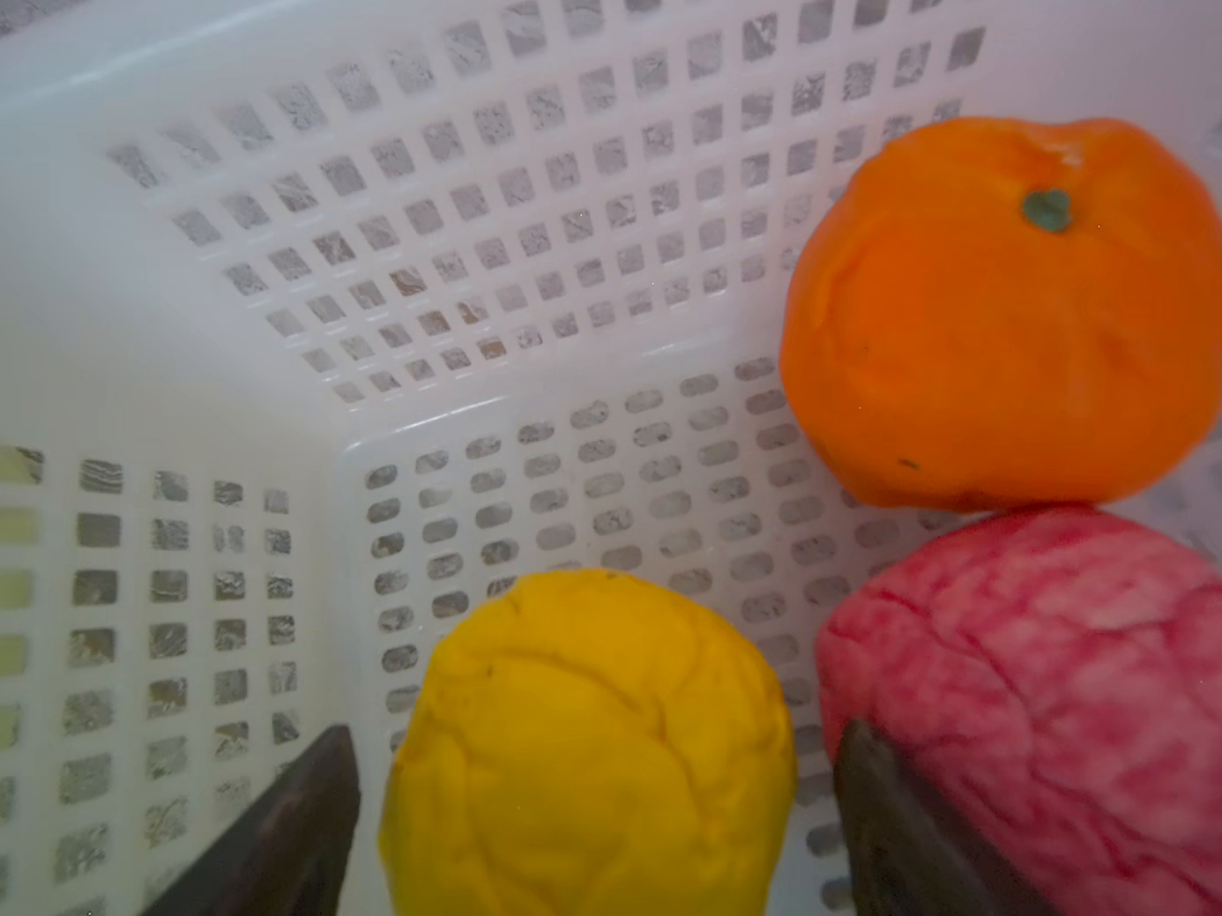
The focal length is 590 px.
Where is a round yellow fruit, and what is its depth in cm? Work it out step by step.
Location: (591, 726)
Edges: (393, 763), (795, 763)
Size in pixels = 795 − 393 = 402 px
Actual size ≈ 6.2 cm
Distance from the camera = focal length × actual size / size in pixels = 590 × 6.2 / 402 = 9.1 cm
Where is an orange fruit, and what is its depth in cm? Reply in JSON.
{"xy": [1011, 314], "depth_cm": 9.4}
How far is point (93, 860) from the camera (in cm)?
10.0
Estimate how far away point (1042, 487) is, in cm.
10.0
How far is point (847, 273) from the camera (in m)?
0.11
